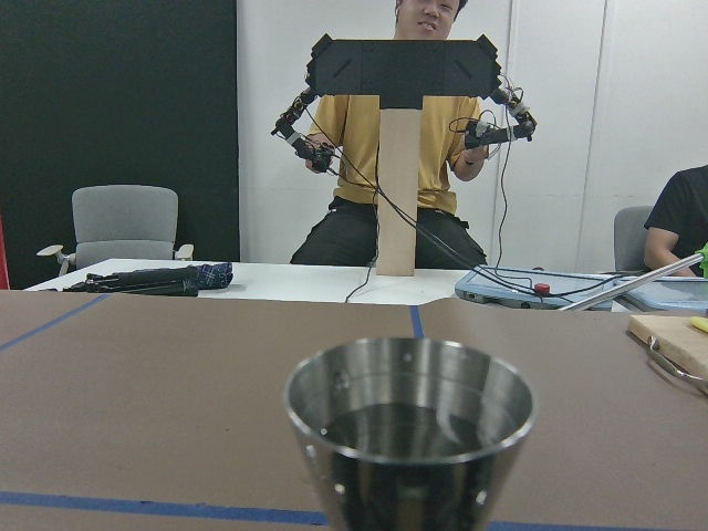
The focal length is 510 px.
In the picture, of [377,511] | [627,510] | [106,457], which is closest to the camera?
[377,511]

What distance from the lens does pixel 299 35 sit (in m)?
2.356

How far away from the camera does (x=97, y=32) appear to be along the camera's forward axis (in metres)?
2.233

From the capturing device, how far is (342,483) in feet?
0.593

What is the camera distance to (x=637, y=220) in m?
1.893

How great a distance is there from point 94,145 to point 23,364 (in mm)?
2171

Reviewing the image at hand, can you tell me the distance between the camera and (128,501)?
28.2cm

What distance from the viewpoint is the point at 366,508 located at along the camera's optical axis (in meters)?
0.179

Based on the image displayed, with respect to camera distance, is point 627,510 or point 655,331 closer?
point 627,510

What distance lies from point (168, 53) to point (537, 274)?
1.905 meters

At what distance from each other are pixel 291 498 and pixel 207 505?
4.6 centimetres

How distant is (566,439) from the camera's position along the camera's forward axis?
13.87 inches

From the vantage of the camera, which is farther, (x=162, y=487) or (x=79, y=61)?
(x=79, y=61)

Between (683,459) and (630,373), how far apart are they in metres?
0.141

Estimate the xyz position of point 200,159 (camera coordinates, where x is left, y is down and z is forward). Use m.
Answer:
(0.703, -0.496, 2.352)

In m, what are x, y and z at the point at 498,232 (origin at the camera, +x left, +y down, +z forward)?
(-0.710, -0.175, 2.542)

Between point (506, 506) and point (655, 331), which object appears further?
point (655, 331)

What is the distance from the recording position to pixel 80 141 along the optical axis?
2327 millimetres

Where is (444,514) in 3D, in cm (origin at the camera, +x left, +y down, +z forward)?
(-3.1, 8.6, 17.8)

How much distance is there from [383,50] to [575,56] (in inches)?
62.81

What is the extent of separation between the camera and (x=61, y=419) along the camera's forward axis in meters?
0.366

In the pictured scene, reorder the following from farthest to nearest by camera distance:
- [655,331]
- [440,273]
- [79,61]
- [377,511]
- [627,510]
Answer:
[79,61], [440,273], [655,331], [627,510], [377,511]

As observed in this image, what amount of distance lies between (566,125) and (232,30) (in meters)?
1.584
